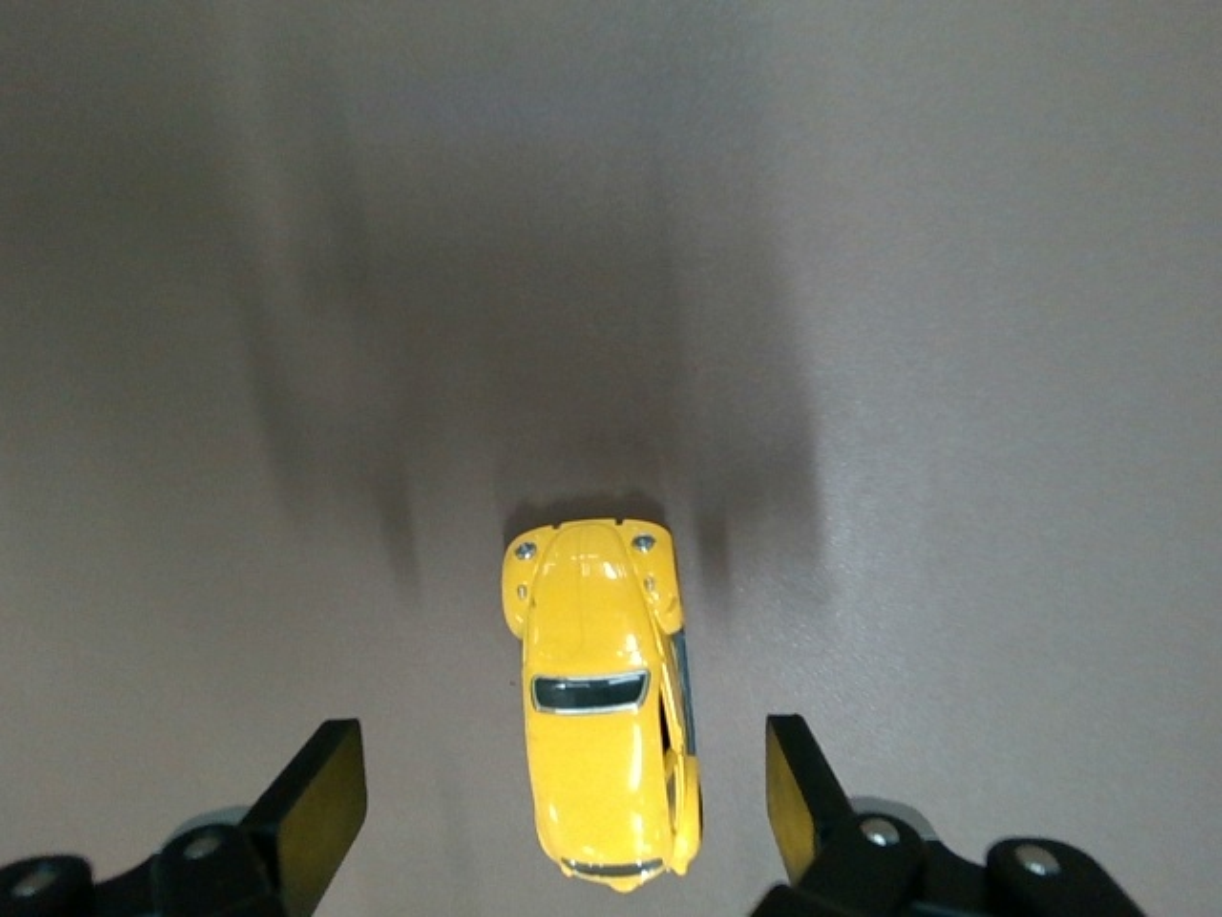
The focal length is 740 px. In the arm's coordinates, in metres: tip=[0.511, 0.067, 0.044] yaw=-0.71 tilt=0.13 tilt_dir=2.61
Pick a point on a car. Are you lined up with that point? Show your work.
Car: pixel (600, 696)
Where the gripper would land: (567, 730)
Error right in the picture ~ 0.008 m
Error up in the picture ~ 0.009 m
Picture right, in the arm's axes = (cos(yaw), sin(yaw)) = (cos(-0.71), sin(-0.71)) = (0.758, -0.652)
Picture up, in the arm's axes = (-sin(yaw), cos(yaw)) = (0.652, 0.758)
Move = error right * picture right + error up * picture up = 0.008 * (0.758, -0.652) + 0.009 * (0.652, 0.758) = (0.012, 0.002) m
Goal = tip + move = (0.511, 0.067) + (0.012, 0.002) = (0.523, 0.069) m
Length of the move = sqrt(0.012**2 + 0.002**2) = 0.012 m
Lined up (within 0.02 m)? 0.012 < 0.02, so yes
